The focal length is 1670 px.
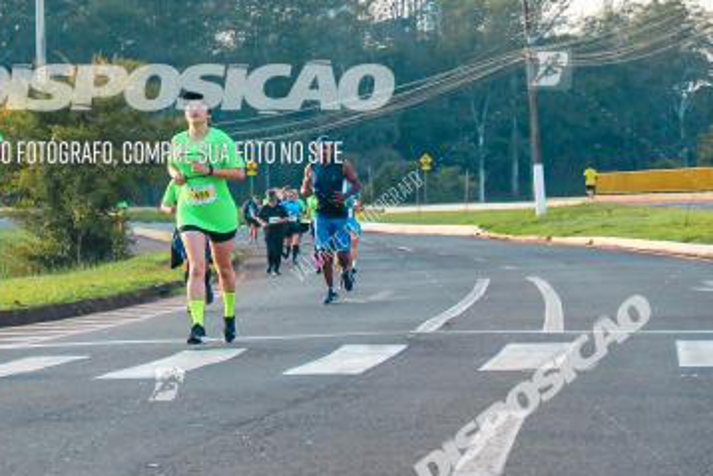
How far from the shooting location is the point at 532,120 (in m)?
63.3

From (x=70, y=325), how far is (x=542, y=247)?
25895 mm

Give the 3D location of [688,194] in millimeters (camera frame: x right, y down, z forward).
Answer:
(14702, -2027, 76921)

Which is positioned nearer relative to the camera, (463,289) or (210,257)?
(210,257)

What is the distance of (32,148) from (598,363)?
93.0 ft

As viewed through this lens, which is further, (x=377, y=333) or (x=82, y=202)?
(x=82, y=202)

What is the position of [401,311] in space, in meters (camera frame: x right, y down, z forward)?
(0.49, 0.83, 19.14)

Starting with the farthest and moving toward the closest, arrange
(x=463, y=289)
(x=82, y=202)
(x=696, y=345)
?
(x=82, y=202) → (x=463, y=289) → (x=696, y=345)

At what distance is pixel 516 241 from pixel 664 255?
14.0m

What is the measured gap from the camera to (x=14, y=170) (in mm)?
39599

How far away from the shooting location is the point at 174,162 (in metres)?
14.6

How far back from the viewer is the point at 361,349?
546 inches

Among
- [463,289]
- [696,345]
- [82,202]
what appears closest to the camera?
[696,345]

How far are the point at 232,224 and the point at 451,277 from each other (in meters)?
13.4

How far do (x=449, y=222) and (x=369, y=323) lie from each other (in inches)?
1965

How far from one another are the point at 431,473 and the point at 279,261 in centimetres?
2686

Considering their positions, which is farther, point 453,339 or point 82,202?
point 82,202

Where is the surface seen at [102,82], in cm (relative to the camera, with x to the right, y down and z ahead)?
(-608, -372, 3961)

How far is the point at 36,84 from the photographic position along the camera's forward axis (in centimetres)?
3937

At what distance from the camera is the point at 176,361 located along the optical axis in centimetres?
1298

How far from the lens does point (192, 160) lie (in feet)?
47.6

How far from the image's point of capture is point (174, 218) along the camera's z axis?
1555cm

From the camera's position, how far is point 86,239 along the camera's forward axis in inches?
1603
